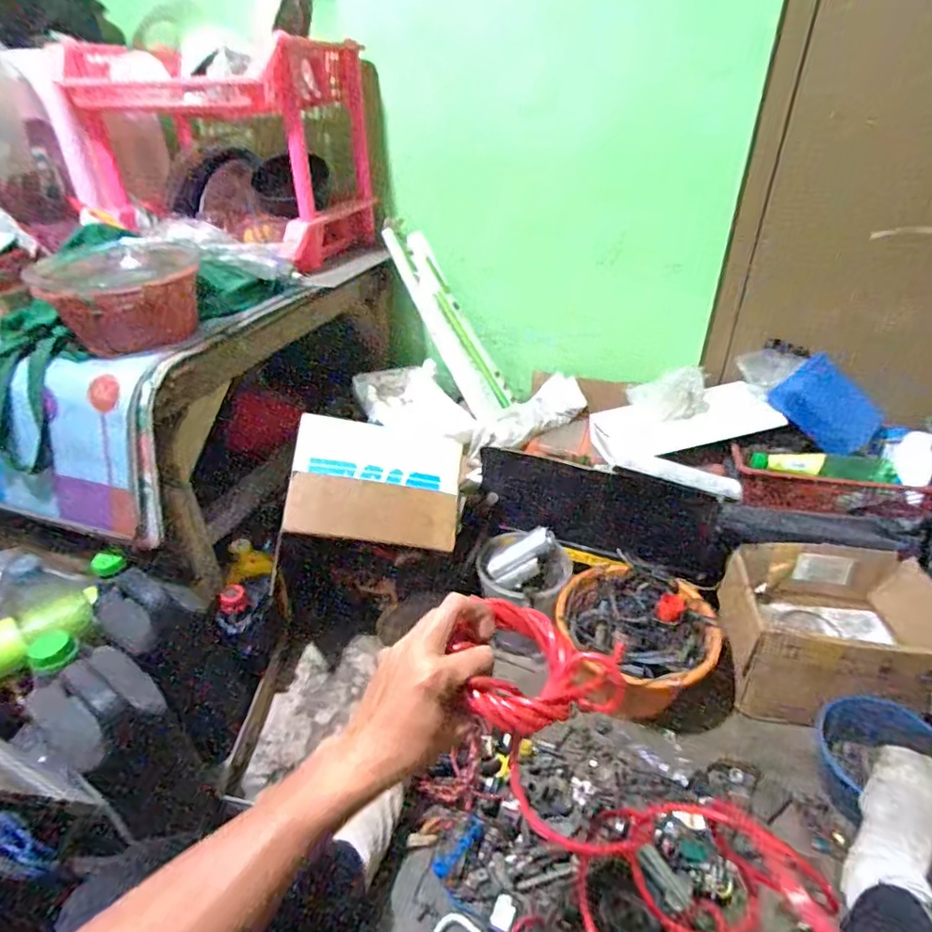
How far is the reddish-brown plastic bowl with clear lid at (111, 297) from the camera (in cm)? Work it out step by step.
Endpoints: (29, 292), (198, 255)
Real size: about 23.7 cm
Size in pixels = sqrt((198 - 29)^2 + (292 - 255)^2) = 173 px
Focal length: about 560 px
Distance = focal length * real size / size in pixels = 560 * 23.7 / 173 = 76.7 cm
